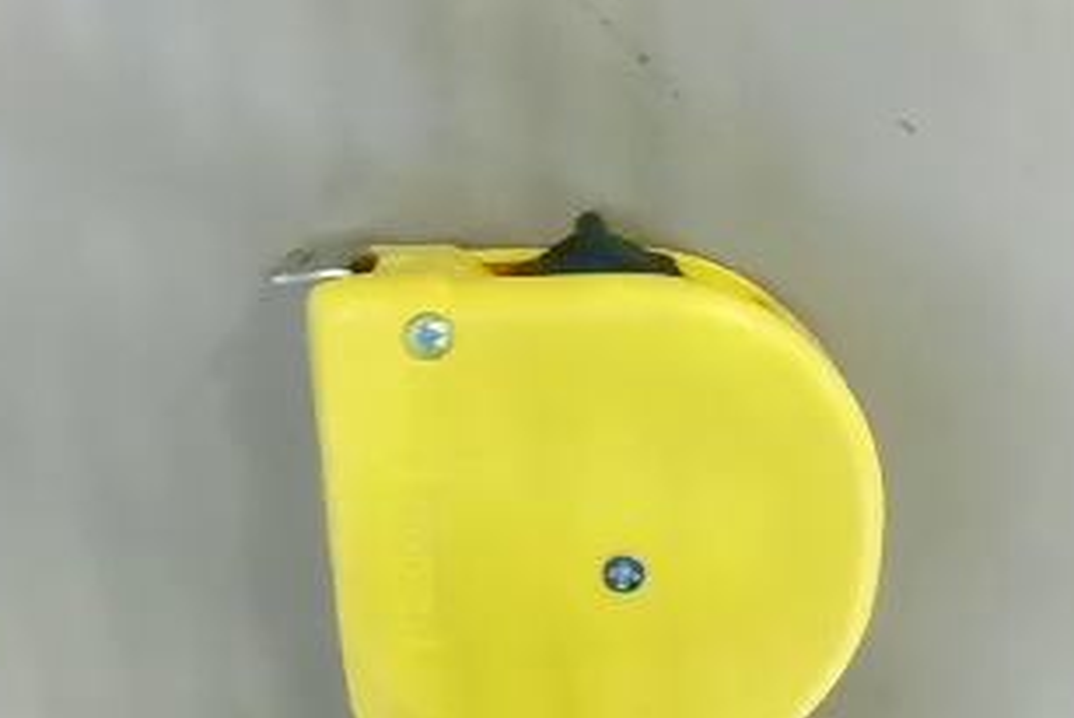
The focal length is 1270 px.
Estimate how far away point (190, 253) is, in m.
0.136
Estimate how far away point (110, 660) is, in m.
0.152
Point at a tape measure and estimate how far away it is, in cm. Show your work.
Location: (599, 513)
Opposite edges: (327, 520), (883, 520)
Size in pixels = 883 - 327 = 556 px
Actual size: about 5.1 cm
Depth = focal length * actual size / size in pixels = 1270 * 5.1 / 556 = 11.6 cm
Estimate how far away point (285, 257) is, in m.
0.136
